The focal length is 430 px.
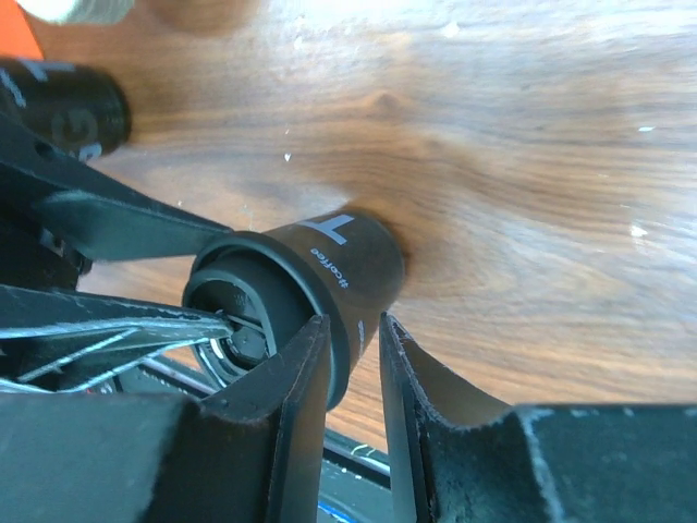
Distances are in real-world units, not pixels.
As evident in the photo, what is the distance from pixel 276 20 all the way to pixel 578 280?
0.206 m

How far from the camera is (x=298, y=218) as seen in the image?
27.4cm

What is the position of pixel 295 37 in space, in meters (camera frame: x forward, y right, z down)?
(0.226, -0.033, -0.123)

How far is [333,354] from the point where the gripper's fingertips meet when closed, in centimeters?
1.9

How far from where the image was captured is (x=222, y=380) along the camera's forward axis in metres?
0.189

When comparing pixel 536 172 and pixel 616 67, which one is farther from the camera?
pixel 536 172

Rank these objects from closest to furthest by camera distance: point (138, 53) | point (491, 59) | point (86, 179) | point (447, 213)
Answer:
point (86, 179) < point (491, 59) < point (447, 213) < point (138, 53)

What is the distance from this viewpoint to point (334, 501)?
382mm

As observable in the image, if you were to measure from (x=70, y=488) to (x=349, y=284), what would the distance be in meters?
0.154

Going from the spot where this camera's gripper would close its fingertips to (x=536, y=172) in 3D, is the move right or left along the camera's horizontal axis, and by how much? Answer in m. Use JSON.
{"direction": "right", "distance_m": 0.083}

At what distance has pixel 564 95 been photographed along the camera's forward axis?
0.177 m

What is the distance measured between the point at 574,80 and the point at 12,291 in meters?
0.219

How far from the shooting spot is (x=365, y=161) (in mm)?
235

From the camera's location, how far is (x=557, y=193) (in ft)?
0.635

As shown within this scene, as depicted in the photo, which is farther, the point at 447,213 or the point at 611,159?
the point at 447,213

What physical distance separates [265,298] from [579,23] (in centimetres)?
16.1

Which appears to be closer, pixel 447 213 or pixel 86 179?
pixel 86 179

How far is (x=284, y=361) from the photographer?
0.097 m

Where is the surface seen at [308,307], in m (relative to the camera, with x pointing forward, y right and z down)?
(0.166, -0.019, 0.015)

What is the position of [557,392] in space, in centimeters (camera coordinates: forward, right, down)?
(23.3, 11.0, 6.8)

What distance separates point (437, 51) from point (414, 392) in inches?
6.70

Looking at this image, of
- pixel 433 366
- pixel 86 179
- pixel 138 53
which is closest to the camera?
pixel 433 366

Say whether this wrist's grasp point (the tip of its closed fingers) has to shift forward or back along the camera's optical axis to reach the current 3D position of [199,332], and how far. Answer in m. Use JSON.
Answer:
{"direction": "forward", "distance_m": 0.025}

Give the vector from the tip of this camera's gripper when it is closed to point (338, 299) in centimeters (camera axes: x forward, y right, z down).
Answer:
(2.3, -0.6, -0.6)

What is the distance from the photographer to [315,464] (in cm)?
8.9

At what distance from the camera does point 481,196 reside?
8.31 inches

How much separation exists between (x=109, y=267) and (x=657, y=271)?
44.6 cm
